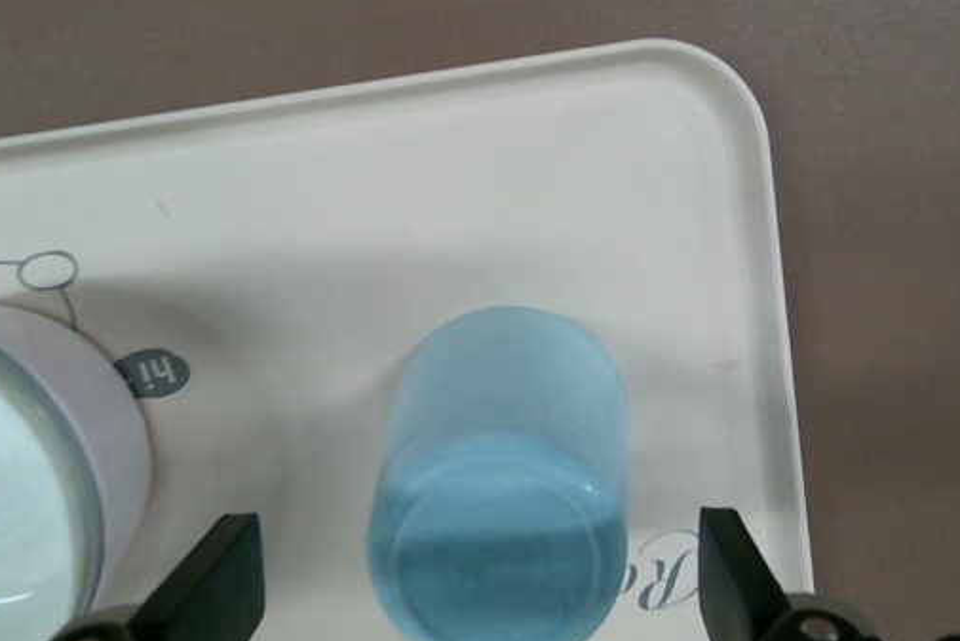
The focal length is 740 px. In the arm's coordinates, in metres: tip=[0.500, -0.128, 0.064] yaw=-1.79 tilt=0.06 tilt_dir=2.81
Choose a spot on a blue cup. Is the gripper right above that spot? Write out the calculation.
Blue cup: pixel (495, 495)
Where the gripper would land: (484, 524)
Offset right in the image ≈ 0.004 m
Offset up in the image ≈ 0.015 m
Image right, in the arm's axes = (cos(yaw), sin(yaw)) = (cos(-1.79), sin(-1.79)) = (-0.217, -0.976)
Image up, in the arm's axes = (-sin(yaw), cos(yaw)) = (0.976, -0.217)
Move = offset right × image right + offset up × image up = 0.004 × (-0.217, -0.976) + 0.015 × (0.976, -0.217) = (0.014, -0.007) m
Target = tip + move = (0.500, -0.128) + (0.014, -0.007) = (0.514, -0.135) m
Distance to move = √(0.014² + (-0.007)²) = 0.016 m
Lined up (within 0.02 m)? 0.016 < 0.02, so yes
